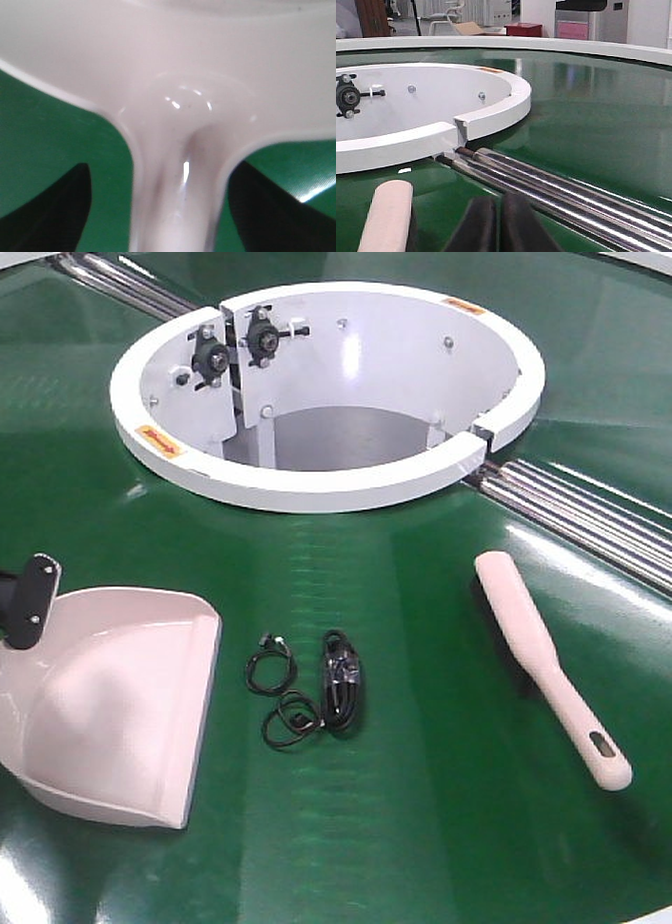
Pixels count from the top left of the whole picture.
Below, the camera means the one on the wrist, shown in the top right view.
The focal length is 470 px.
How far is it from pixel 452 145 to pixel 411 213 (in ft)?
0.86

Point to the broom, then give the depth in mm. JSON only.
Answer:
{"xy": [381, 241], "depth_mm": 372}

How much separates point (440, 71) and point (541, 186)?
621mm

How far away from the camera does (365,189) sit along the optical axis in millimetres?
584

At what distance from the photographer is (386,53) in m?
1.59

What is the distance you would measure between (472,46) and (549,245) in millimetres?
1619

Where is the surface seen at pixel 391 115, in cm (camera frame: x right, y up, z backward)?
(-27.7, 2.6, -115.7)

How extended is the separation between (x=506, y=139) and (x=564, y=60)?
2.323 feet

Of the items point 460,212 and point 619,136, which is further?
point 619,136

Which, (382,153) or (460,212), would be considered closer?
(460,212)

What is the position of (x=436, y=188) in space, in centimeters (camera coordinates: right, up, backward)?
(-8.4, -7.8, -58.8)

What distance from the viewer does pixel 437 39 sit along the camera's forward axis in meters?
1.71

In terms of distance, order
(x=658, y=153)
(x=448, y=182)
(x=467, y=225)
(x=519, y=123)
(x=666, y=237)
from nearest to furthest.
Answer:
1. (x=467, y=225)
2. (x=666, y=237)
3. (x=448, y=182)
4. (x=658, y=153)
5. (x=519, y=123)

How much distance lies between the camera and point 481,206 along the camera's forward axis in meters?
0.12

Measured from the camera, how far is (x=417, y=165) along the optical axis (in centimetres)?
65.3

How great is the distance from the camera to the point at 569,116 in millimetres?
867

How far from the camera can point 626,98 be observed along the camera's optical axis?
979 millimetres

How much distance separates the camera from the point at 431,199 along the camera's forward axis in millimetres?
561
